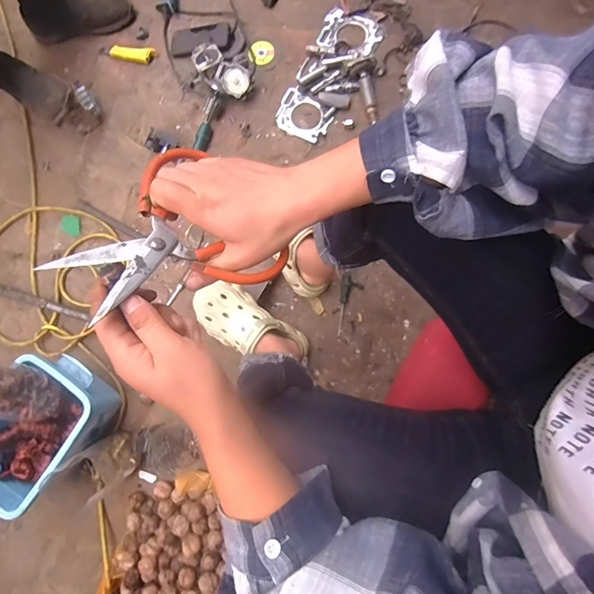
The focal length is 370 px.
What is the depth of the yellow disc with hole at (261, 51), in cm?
93.6
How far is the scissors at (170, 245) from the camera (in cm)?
31.2
